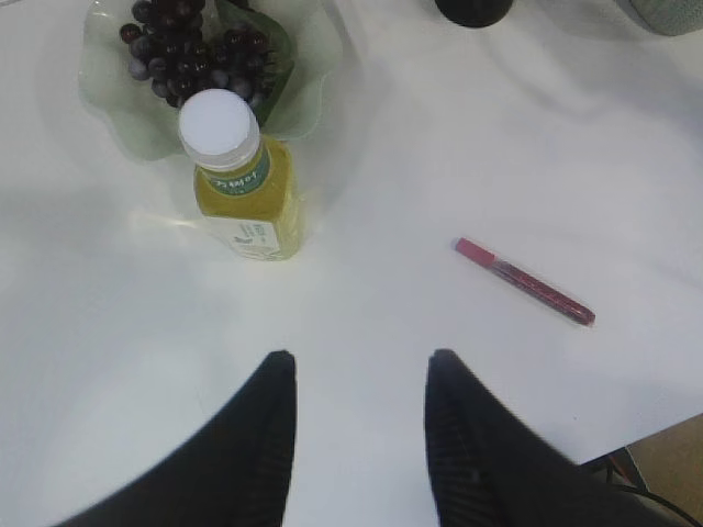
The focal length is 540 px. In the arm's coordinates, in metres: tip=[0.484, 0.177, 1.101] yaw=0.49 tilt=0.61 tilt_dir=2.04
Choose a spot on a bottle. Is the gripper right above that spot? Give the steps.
Bottle: pixel (247, 200)
Spot straight below the gripper: (349, 378)
Offset right in the image ≈ -0.066 m
Offset up in the image ≈ 0.109 m
Image right, in the arm's axes = (cos(yaw), sin(yaw)) = (cos(0.49), sin(0.49)) = (0.882, 0.471)
Image up, in the arm's axes = (-sin(yaw), cos(yaw)) = (-0.471, 0.882)
Move = offset right × image right + offset up × image up = -0.066 × (0.882, 0.471) + 0.109 × (-0.471, 0.882) = (-0.110, 0.065) m
New position = tip + move = (0.484, 0.177) + (-0.110, 0.065) = (0.374, 0.242) m
Distance to move = √((-0.110)² + 0.065²) = 0.128 m
Lined up (within 0.02 m)? 0.128 ≥ 0.02, so no
